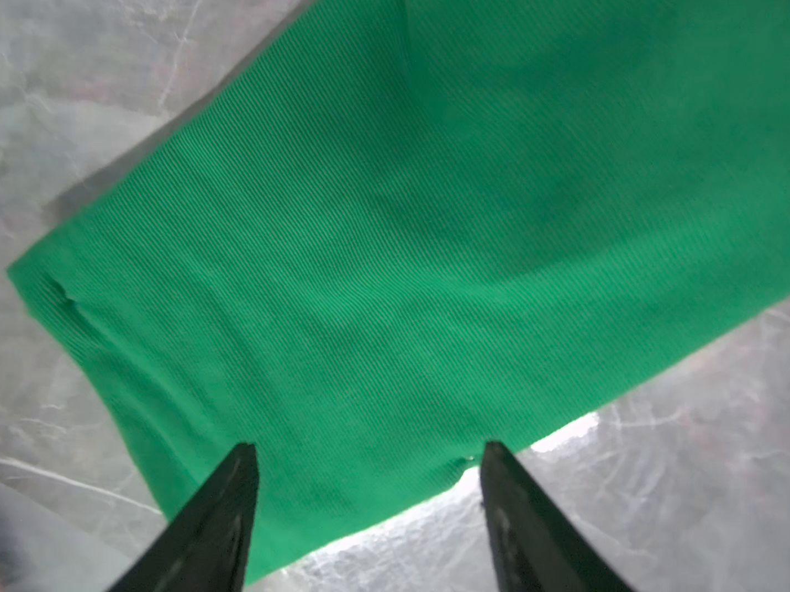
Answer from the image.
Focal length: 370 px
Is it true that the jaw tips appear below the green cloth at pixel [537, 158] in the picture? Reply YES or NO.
YES

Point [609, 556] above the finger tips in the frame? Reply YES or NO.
NO

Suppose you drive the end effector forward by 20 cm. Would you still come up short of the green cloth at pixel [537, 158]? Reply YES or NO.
NO

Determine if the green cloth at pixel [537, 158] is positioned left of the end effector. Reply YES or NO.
NO

